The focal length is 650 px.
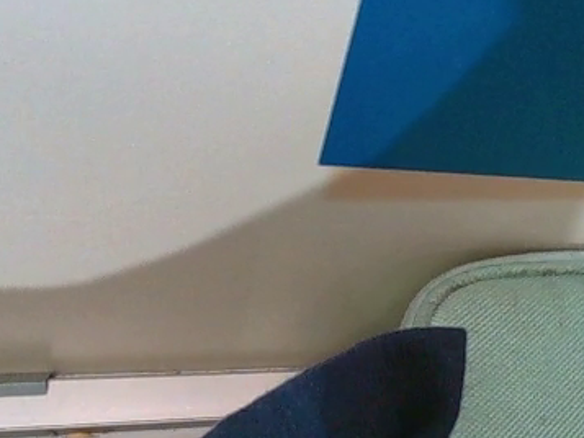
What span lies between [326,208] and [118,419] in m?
0.136

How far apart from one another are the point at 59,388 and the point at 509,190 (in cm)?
19.5

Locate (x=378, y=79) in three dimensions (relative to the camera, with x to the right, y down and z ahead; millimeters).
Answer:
(20, -32, 151)

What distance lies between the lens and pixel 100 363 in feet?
0.890

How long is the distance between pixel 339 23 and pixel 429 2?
0.019m

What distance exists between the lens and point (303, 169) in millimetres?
177

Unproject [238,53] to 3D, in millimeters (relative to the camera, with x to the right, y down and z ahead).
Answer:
(-11, -35, 144)

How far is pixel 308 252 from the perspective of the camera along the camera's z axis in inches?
8.35

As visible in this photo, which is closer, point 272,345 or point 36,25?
point 36,25

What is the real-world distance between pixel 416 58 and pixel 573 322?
0.384 feet

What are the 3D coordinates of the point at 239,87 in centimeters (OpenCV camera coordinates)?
(-1.1, -2.9, 15.2)

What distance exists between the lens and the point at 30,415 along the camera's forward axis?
0.855 feet

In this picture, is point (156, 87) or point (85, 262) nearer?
point (156, 87)

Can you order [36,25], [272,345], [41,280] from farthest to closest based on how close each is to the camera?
[272,345], [41,280], [36,25]

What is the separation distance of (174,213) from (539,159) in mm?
105

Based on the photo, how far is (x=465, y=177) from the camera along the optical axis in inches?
7.22

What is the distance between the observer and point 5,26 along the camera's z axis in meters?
0.137

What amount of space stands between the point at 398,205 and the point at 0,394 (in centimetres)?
18.1

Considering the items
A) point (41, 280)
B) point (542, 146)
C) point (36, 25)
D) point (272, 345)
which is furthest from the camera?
point (272, 345)

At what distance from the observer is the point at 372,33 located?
14.1 centimetres

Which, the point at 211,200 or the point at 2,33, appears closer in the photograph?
the point at 2,33

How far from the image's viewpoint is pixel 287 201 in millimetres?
189

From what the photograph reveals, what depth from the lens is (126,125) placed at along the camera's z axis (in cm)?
16.0
